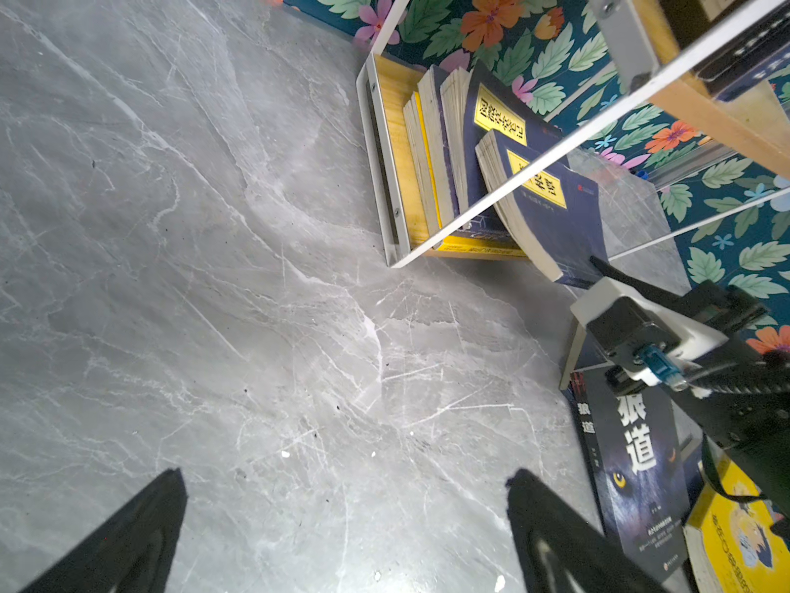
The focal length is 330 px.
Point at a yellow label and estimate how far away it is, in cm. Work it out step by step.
Location: (494, 116)
Endpoints: (477, 102), (526, 144)
Size in the image = √((526 - 477)² + (144 - 102)²) = 65 px
Actual size ≈ 5.8 cm
Depth = focal length × actual size / size in the image = 330 × 5.8 / 65 = 29.4 cm
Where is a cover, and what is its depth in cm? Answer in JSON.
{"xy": [626, 427], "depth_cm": 36.8}
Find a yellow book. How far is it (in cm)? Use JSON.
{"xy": [741, 561], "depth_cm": 39.7}
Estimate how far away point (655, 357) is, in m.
0.208
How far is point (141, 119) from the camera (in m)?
0.247
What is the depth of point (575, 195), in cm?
33.6
